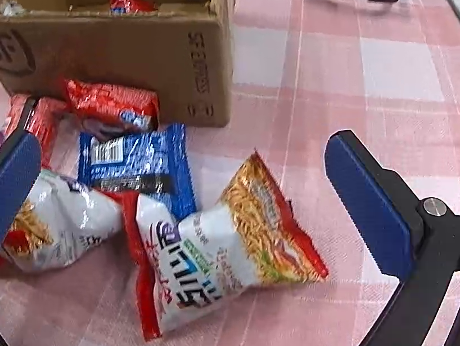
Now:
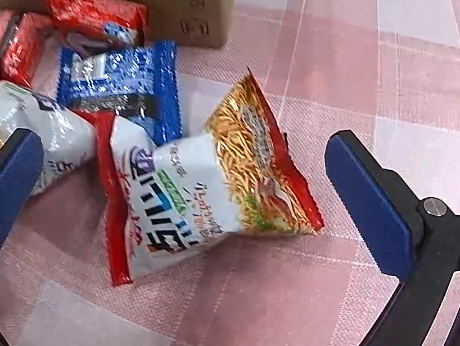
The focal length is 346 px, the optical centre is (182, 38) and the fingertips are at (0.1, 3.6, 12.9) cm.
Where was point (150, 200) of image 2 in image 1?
[178, 265]
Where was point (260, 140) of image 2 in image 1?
[268, 207]
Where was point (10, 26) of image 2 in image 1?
[27, 109]
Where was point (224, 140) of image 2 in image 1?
[239, 211]
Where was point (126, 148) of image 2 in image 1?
[153, 223]
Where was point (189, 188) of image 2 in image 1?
[212, 252]
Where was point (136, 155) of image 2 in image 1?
[163, 229]
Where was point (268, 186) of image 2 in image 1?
[278, 245]
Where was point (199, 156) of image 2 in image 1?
[219, 226]
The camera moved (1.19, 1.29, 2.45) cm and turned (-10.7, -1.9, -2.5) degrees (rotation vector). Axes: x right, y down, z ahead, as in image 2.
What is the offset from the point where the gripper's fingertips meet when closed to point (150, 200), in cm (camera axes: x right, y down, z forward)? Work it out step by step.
In image 1: (178, 265)
Lens distortion: significant, but it mostly cancels in the depth
Without the rotation = (178, 265) rotated by (10.7, 1.9, 2.5) degrees = (182, 182)
Disparity in x = 182 − 150 = 32 px
Pixels from centre = 182 − 182 = 0 px
Depth = (focal length × move right − pixels from centre × move ahead) / disparity = (346 × 1.19 − 0 × 2.45) / 32 = (411.74 − 0) / 32 = 411.74 / 32 = 12.9 cm
Right of the camera ≈ -1.3 cm
Down from the camera ≈ 6.5 cm
From the fingertips = (right, down, depth) − fingertips = (-1.3, 6.5, 12.9) − (0.1, 3.6, 12.9) = (-1.4, 2.9, 0.0) cm
Would closing now pinch that exact spot? no
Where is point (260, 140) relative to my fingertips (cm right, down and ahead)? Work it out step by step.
In image 1: (268, 207)
Lens distortion: too large to triangulate
Depth ≈ 13.7 cm
Right of the camera ≈ 3.2 cm
Down from the camera ≈ 4.2 cm
From the fingertips = (right, down, depth) − fingertips = (3.2, 4.2, 13.7) − (0.1, 3.6, 12.9) = (3.1, 0.6, 0.8) cm
Would closing now pinch that exact spot? maybe
